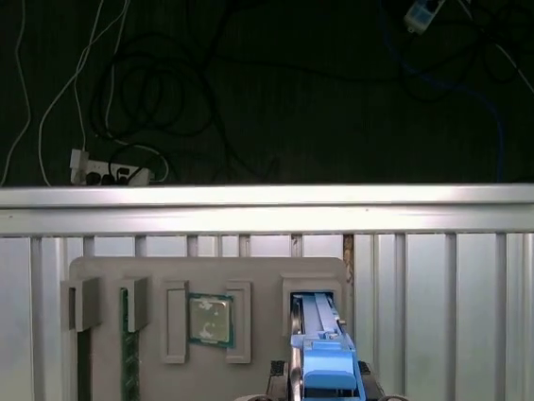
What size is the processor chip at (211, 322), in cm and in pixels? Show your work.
Real size ≈ 3.6 cm
Edges: (211, 294), (211, 344)
Size in the image = 344 − 294 = 50 px
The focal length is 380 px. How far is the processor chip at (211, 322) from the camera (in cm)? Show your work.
Distance from the camera = focal length × real size ÷ size in the image = 380 × 3.6 ÷ 50 = 27.4 cm
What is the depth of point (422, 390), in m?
0.292
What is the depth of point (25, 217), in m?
0.284
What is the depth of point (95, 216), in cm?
28.5
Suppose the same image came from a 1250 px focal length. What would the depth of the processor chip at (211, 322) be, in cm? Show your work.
Distance from the camera = focal length × real size ÷ size in the image = 1250 × 3.6 ÷ 50 = 90.0 cm
